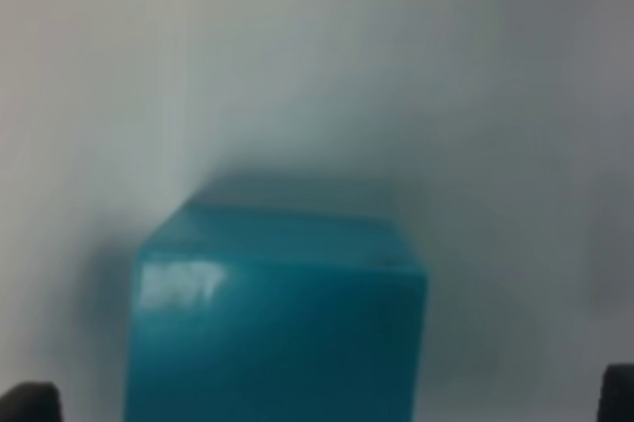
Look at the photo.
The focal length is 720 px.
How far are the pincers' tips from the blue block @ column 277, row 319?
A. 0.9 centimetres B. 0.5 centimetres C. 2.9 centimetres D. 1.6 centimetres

C.

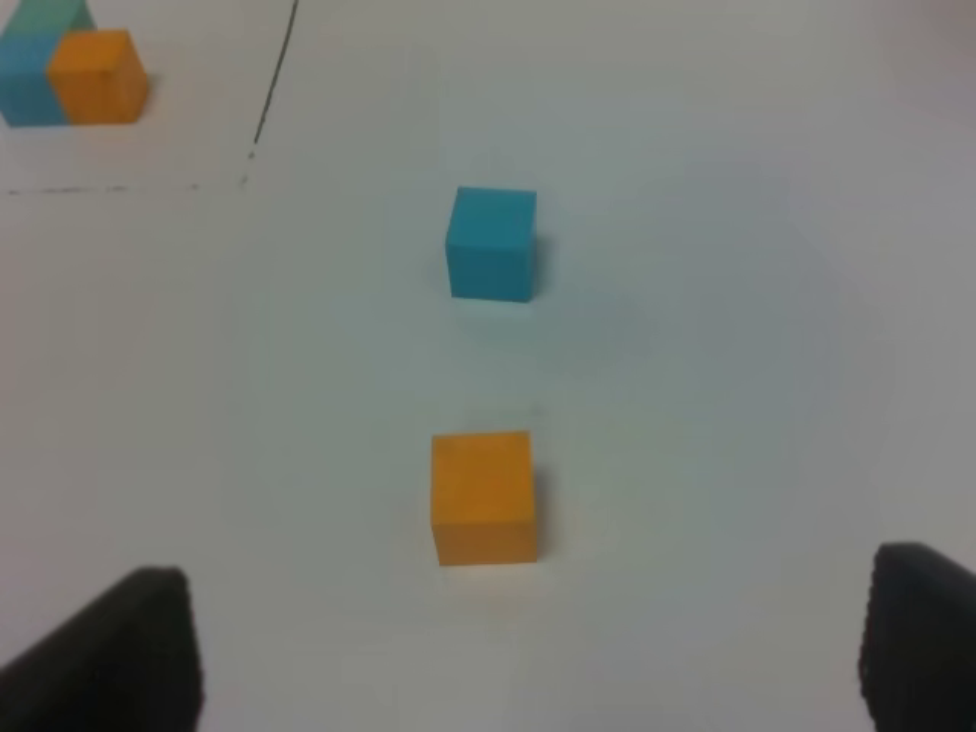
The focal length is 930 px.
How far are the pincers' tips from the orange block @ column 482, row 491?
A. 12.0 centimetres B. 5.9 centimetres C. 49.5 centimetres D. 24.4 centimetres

D.

